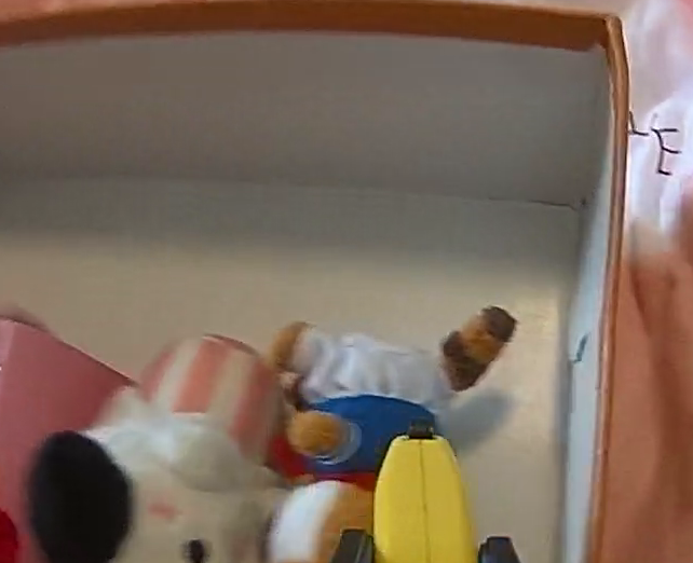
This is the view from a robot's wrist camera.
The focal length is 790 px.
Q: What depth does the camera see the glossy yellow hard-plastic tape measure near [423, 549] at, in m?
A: It's about 0.134 m away.
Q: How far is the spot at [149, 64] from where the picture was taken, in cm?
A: The camera is 29.4 cm from the spot at [149, 64].
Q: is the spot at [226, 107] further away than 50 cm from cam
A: no
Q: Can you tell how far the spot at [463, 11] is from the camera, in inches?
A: Roughly 9.5 in.
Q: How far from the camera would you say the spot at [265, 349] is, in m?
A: I'd estimate 0.318 m.
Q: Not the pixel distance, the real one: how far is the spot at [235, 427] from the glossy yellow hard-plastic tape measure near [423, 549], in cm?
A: ~12.8 cm
